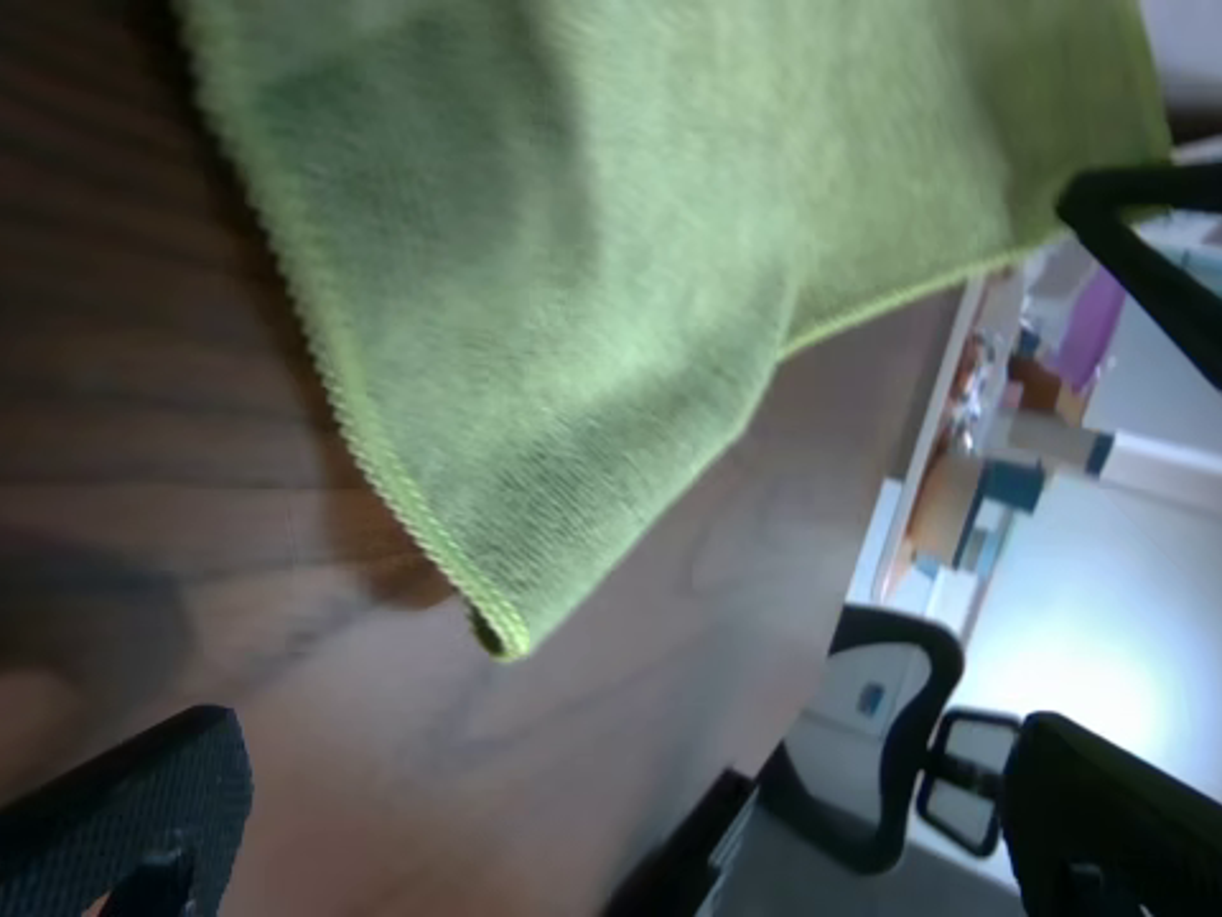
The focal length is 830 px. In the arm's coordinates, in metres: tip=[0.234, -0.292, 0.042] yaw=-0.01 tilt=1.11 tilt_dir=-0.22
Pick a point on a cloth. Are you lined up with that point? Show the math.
Cloth: at (596, 194)
Going straight down, the gripper lands at: (260, 590)
Gap right in the picture ≈ 0.091 m
Gap up in the picture ≈ 0.029 m
Picture right, in the arm's axes = (cos(yaw), sin(yaw)) = (cos(-0.01), sin(-0.01)) = (1.000, -0.010)
Picture up, in the arm's axes = (-sin(yaw), cos(yaw)) = (0.010, 1.000)
Move = gap right × picture right + gap up × picture up = 0.091 × (1.000, -0.010) + 0.029 × (0.010, 1.000) = (0.091, 0.028) m
New position = tip + move = (0.234, -0.292) + (0.091, 0.028) = (0.325, -0.264) m
Distance to move = √(0.091² + 0.028²) = 0.095 m
Lined up (within 0.02 m)? 0.095 ≥ 0.02, so no
